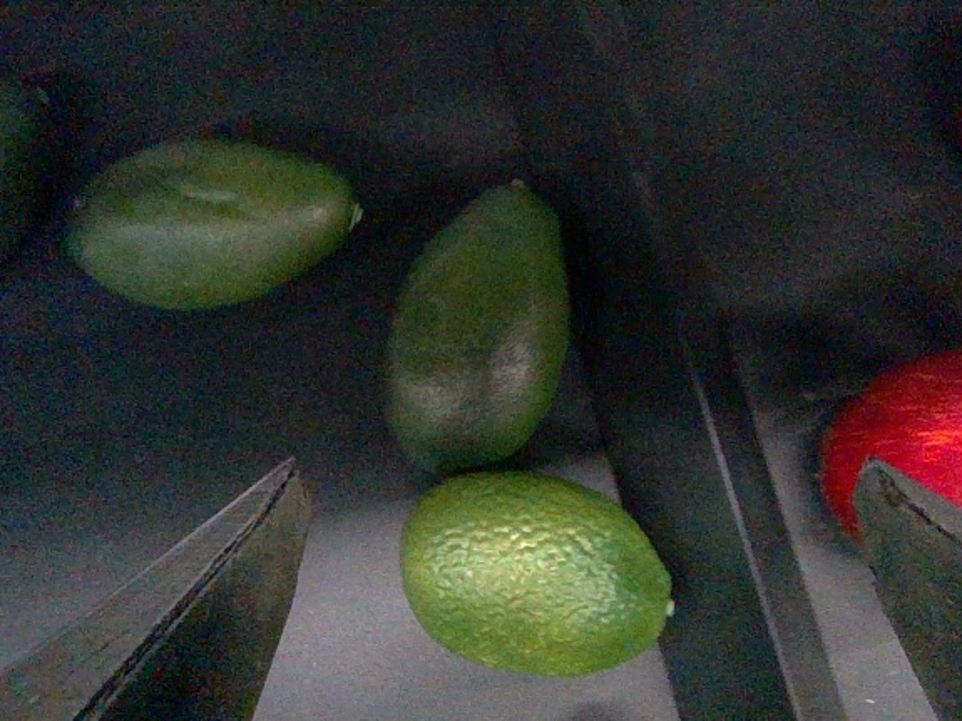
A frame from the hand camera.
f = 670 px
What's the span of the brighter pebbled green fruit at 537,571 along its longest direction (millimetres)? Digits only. 76
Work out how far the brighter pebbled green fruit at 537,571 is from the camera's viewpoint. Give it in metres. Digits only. 0.177
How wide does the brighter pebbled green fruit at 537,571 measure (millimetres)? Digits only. 54
